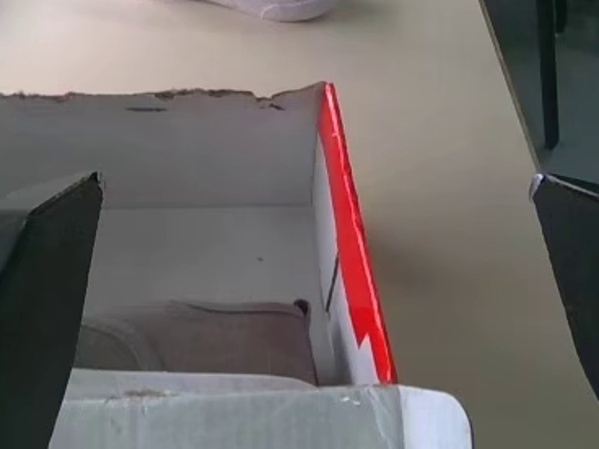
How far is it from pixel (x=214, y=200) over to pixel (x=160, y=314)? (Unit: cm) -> approx 8.7 cm
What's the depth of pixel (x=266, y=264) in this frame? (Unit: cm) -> Its depth is about 30.7 cm.
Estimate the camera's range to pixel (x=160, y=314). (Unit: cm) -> Approximately 24.3 cm.
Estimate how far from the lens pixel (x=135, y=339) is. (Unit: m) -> 0.229 m.
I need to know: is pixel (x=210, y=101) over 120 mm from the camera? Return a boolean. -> True
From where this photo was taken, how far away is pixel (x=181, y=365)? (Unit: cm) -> That's 23.1 cm.
